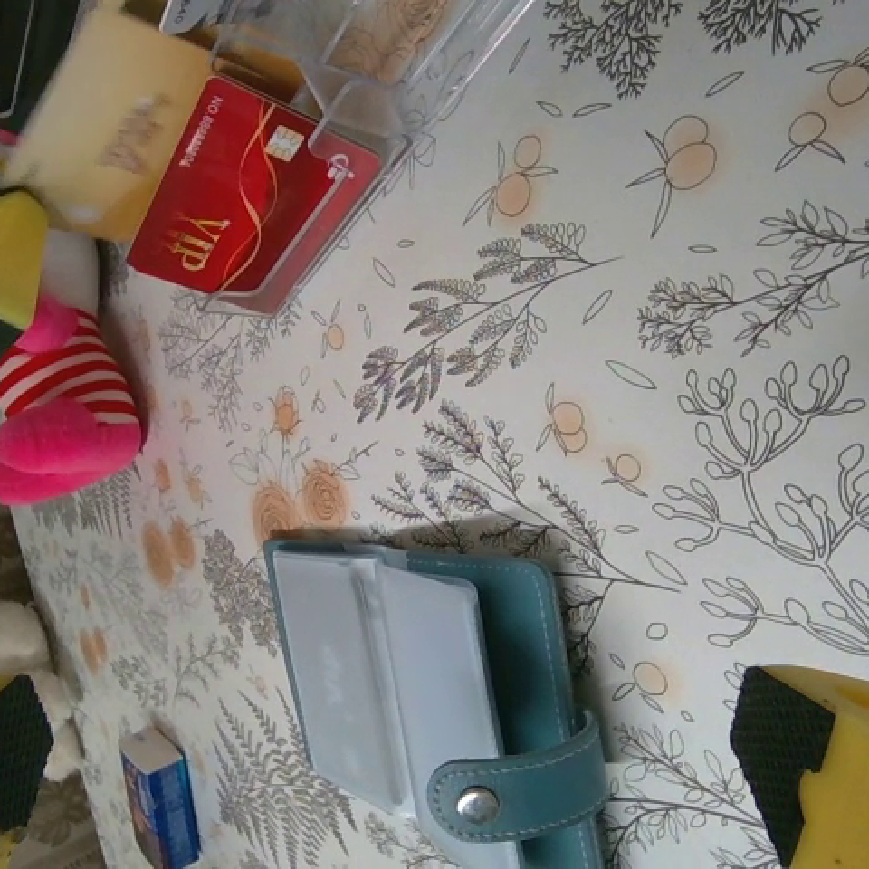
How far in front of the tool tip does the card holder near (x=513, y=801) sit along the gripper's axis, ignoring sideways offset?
4.8 cm
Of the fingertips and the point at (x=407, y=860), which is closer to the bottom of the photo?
the point at (x=407, y=860)
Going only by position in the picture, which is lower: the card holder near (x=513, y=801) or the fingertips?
the card holder near (x=513, y=801)
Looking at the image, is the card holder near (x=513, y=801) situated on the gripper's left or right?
right
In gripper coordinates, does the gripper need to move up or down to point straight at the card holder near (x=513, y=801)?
down
